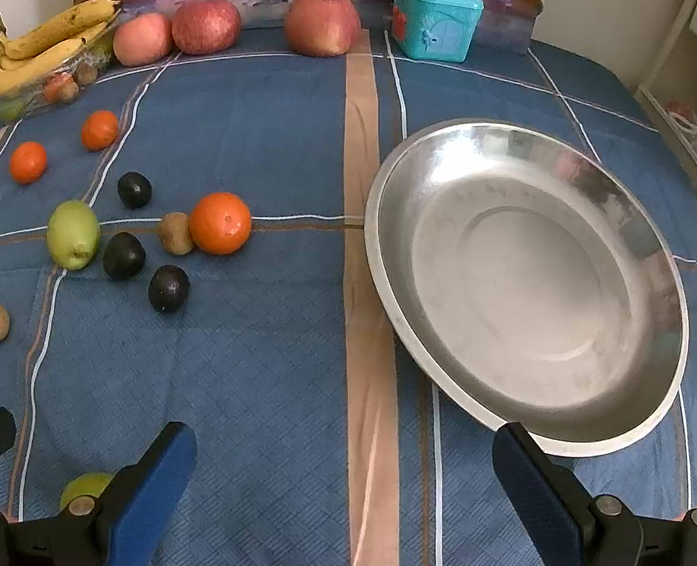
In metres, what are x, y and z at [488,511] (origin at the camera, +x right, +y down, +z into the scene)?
(0.071, 0.112, 0.155)

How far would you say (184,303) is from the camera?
0.201 metres

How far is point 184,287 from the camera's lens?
19.4 cm

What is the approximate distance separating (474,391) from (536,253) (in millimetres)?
114

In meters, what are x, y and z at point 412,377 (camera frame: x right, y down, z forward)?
(0.033, 0.048, 0.188)

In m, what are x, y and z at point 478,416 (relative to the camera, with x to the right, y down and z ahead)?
(0.056, 0.056, 0.149)

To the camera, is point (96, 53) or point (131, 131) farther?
point (96, 53)

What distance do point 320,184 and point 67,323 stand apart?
18.8 cm

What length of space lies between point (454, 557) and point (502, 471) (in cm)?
9.1

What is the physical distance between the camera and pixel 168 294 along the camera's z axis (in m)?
0.186

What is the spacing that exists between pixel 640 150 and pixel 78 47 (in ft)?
2.094

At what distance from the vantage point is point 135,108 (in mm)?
284

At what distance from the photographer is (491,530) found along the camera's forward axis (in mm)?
149

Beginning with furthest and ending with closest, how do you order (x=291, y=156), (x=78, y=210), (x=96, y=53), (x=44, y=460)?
(x=96, y=53), (x=291, y=156), (x=78, y=210), (x=44, y=460)

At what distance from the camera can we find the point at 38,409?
15.9 cm

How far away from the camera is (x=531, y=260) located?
23.1 cm

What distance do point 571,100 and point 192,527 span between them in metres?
0.512

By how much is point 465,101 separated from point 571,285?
18.7 centimetres

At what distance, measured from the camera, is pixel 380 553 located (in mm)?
143

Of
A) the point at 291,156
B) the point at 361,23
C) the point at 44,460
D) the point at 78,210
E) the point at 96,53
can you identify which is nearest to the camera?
the point at 44,460

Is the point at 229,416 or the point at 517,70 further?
the point at 517,70

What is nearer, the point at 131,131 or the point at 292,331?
the point at 292,331

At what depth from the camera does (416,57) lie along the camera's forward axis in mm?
346
